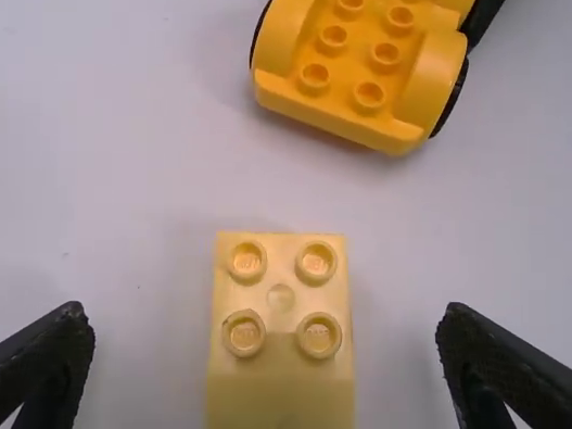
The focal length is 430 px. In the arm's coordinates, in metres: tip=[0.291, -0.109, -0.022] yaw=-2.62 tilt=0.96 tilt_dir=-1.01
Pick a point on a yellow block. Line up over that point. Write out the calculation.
Yellow block: pixel (280, 371)
Going straight down, the gripper lands at: (262, 326)
Gap right in the image: about 0.004 m
Gap up in the image: about -0.009 m
Image right, in the arm's axes = (cos(yaw), sin(yaw)) = (cos(-2.62), sin(-2.62)) = (-0.867, -0.498)
Image up, in the arm's axes = (-sin(yaw), cos(yaw)) = (0.498, -0.867)
Move = gap right * image right + gap up * image up = 0.004 * (-0.867, -0.498) + (-0.009) * (0.498, -0.867) = (-0.008, 0.006) m
Goal = tip + move = (0.291, -0.109) + (-0.008, 0.006) = (0.283, -0.103) m
Length of the move = sqrt((-0.008)^2 + 0.006^2) = 0.010 m
Lined up before moving (within 0.02 m)? 0.010 < 0.02, so yes
